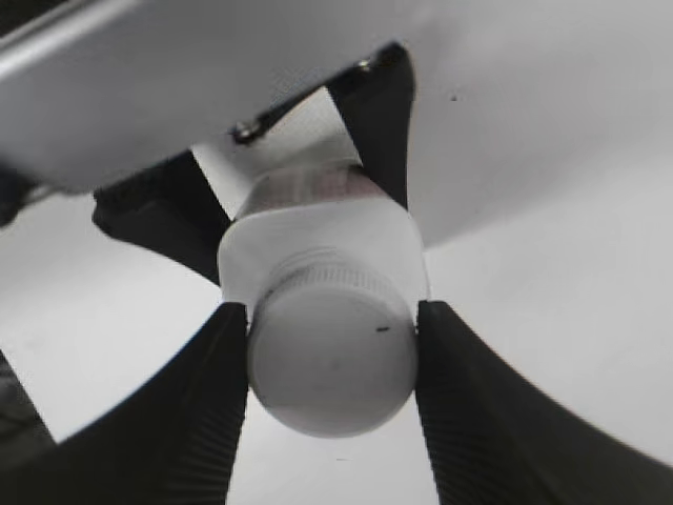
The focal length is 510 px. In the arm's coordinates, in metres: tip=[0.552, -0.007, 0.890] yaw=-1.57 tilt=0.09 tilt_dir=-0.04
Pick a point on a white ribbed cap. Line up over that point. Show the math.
White ribbed cap: at (331, 362)
Spot straight below the gripper: (334, 341)
Gap right in the picture ≈ -0.001 m
Gap up in the picture ≈ 0.003 m
Picture right, in the arm's axes = (cos(yaw), sin(yaw)) = (cos(-1.57), sin(-1.57)) = (0.001, -1.000)
Picture up, in the arm's axes = (-sin(yaw), cos(yaw)) = (1.000, 0.001)
Move = gap right · picture right + gap up · picture up = -0.001 · (0.001, -1.000) + 0.003 · (1.000, 0.001) = (0.003, 0.001) m
Goal = tip + move = (0.552, -0.007) + (0.003, 0.001) = (0.555, -0.006) m
Length of the move = √(0.003² + 0.001²) = 0.003 m
Lined up already (within 0.02 m)? 0.003 < 0.02, so yes
